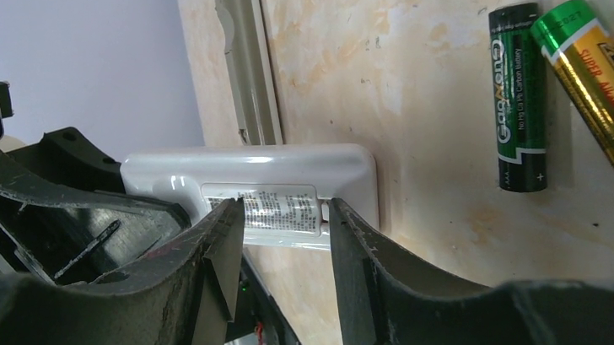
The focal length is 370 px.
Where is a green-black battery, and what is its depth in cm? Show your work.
Location: (518, 63)
Endpoints: (513, 5), (526, 191)
Size in pixels = sqrt((526 - 513)^2 + (191 - 5)^2) = 186 px
Real size: about 4.2 cm
Depth = focal length * real size / size in pixels = 370 * 4.2 / 186 = 8.4 cm
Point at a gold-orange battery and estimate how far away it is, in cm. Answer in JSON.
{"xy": [595, 72], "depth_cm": 6.6}
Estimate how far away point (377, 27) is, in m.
0.136
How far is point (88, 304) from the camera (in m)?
0.041
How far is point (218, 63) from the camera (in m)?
0.408
